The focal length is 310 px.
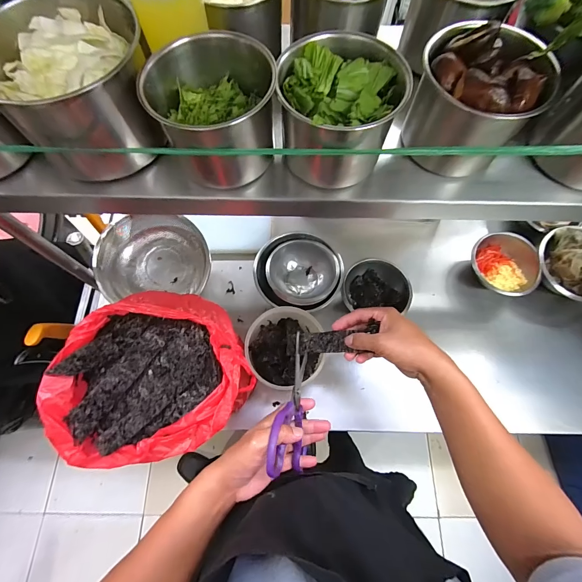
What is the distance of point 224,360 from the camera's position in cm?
47.8

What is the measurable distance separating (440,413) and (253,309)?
446 millimetres

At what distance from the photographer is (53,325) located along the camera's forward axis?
24.11 inches

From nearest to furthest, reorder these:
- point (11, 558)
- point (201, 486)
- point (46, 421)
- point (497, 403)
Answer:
1. point (201, 486)
2. point (46, 421)
3. point (497, 403)
4. point (11, 558)

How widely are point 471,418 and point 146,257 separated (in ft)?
2.196

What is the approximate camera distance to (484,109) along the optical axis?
0.893 feet

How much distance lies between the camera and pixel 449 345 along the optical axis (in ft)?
2.616

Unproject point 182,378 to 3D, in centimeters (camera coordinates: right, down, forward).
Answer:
(-16.7, 13.4, 48.3)

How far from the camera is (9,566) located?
1.249 metres

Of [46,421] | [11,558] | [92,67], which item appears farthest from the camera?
[11,558]

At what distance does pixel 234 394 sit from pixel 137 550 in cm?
20.1

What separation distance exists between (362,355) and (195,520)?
0.303m

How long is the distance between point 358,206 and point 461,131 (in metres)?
0.566

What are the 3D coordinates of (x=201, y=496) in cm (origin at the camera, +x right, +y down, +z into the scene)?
(-10.9, 24.9, 38.1)

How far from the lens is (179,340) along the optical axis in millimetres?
511

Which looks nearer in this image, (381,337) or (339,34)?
(339,34)

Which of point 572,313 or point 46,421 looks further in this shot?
point 572,313

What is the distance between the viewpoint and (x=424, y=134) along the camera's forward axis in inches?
13.47

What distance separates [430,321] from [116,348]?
0.685 metres

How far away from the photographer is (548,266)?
73.3 centimetres

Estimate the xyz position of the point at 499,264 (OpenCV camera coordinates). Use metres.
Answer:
(0.493, -0.063, 0.742)

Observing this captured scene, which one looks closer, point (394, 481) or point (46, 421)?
point (46, 421)

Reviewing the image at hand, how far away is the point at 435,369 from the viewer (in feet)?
1.307
